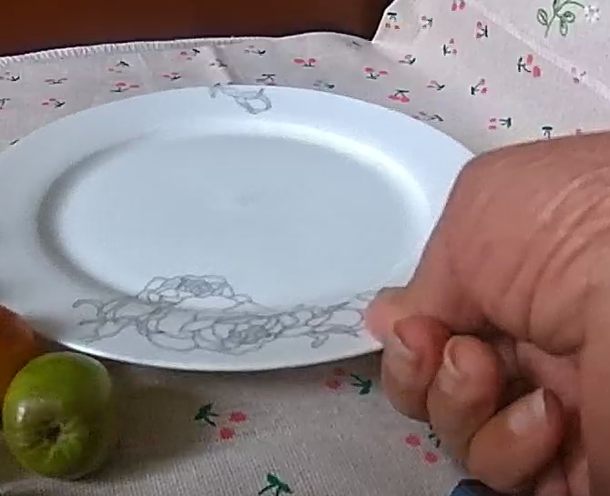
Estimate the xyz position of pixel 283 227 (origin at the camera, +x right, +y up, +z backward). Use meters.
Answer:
(-0.008, 0.007, -0.245)

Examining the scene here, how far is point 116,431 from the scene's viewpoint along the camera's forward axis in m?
0.152

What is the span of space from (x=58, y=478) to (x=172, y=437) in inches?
1.24

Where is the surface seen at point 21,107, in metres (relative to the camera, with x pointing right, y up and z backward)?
(-0.149, 0.078, -0.336)

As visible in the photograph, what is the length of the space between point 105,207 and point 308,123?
4.14 inches

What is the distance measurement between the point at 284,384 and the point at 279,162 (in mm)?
128

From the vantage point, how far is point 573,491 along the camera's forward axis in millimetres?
123

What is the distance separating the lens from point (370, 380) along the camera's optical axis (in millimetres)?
187

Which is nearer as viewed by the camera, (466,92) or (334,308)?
(334,308)

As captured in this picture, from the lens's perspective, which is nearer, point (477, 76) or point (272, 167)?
point (272, 167)

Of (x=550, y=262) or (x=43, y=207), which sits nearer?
(x=550, y=262)

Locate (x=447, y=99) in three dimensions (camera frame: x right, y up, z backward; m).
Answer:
(0.082, 0.086, -0.379)

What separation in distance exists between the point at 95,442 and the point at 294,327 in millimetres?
66

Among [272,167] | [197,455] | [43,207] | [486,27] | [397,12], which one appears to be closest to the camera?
[197,455]

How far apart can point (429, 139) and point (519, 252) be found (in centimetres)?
18.2

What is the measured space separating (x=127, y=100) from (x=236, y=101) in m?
0.053

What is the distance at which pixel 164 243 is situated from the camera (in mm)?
231

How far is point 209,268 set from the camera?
0.722 ft

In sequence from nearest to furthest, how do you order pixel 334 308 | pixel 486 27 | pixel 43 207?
pixel 334 308 → pixel 43 207 → pixel 486 27

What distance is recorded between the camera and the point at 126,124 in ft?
1.003

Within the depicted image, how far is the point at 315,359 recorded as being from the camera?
0.568 ft

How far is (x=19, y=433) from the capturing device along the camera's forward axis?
13.7 cm

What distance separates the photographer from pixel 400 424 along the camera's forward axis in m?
0.173
